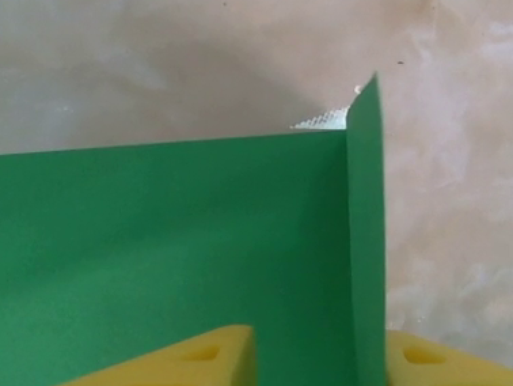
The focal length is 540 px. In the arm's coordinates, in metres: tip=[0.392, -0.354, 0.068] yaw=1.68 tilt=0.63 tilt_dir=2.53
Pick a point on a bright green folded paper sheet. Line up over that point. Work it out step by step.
Bright green folded paper sheet: pixel (155, 235)
Where the gripper would land: (229, 291)
Offset right in the image ≈ -0.018 m
Offset up in the image ≈ 0.016 m
Image right, in the arm's axes = (cos(yaw), sin(yaw)) = (cos(1.68), sin(1.68)) = (-0.109, 0.994)
Image up, in the arm's axes = (-sin(yaw), cos(yaw)) = (-0.994, -0.109)
Move = offset right · image right + offset up · image up = -0.018 · (-0.109, 0.994) + 0.016 · (-0.994, -0.109) = (-0.014, -0.020) m
New position = tip + move = (0.392, -0.354) + (-0.014, -0.020) = (0.378, -0.374) m
Distance to move = √((-0.014)² + (-0.020)²) = 0.024 m
Lined up before the move (within 0.02 m)? 0.024 ≥ 0.02, so no
